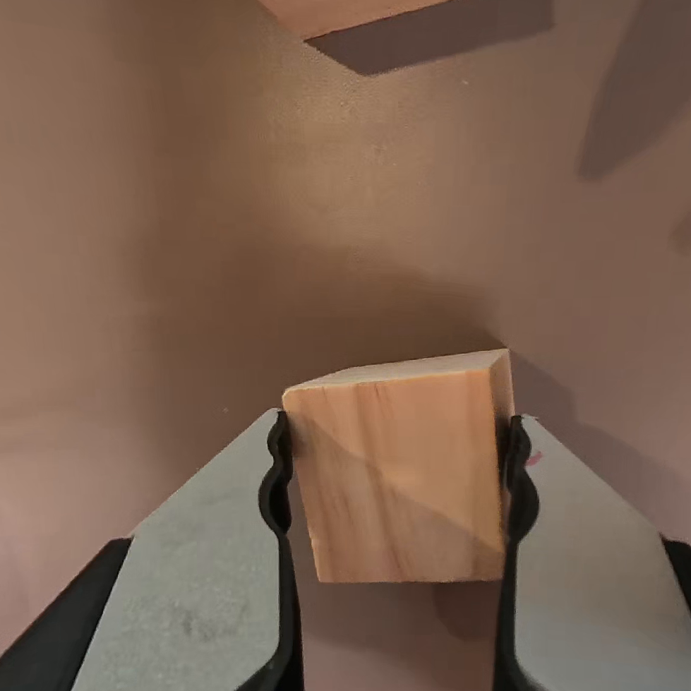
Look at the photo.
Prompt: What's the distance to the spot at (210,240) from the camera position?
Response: Approximately 20.2 cm

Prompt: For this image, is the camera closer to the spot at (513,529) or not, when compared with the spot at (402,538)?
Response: Yes

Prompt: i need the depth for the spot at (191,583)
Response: Approximately 8.0 cm

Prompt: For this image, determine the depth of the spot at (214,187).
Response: Approximately 20.0 cm

